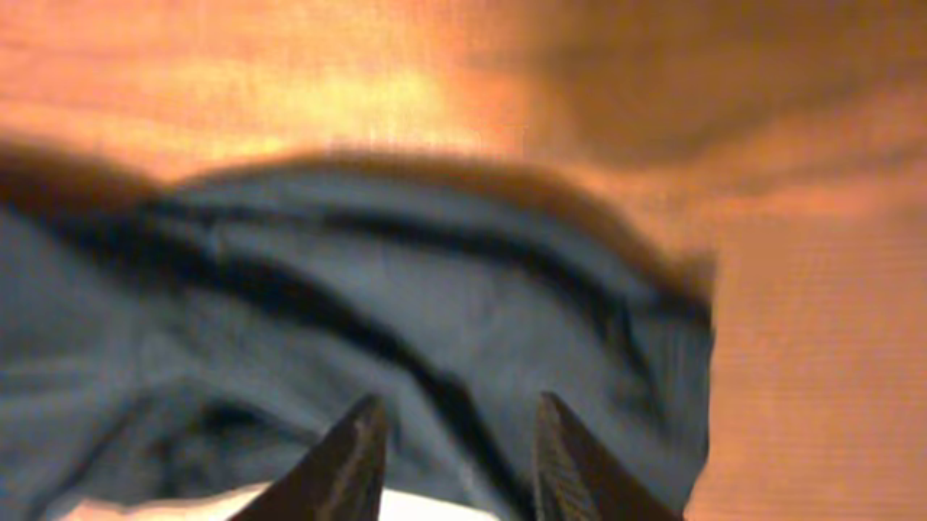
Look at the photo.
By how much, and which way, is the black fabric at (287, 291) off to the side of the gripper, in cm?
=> left by 6.5 cm
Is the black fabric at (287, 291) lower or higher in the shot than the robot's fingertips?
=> higher
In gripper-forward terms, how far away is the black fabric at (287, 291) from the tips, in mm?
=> around 84 mm
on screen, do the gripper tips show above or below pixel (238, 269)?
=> below
